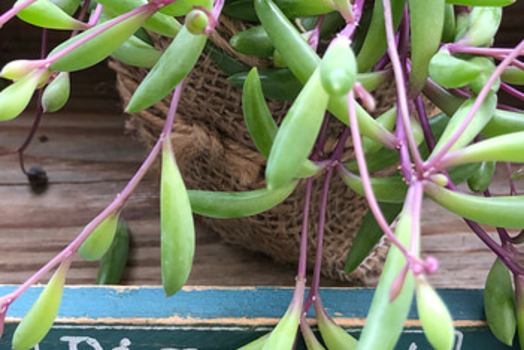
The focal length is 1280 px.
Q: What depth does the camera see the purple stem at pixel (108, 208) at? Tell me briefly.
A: Roughly 283 mm.
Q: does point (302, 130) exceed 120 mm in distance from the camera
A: yes
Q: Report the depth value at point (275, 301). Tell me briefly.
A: Depth: 314 mm.
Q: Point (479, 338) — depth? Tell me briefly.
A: Roughly 312 mm from the viewpoint.
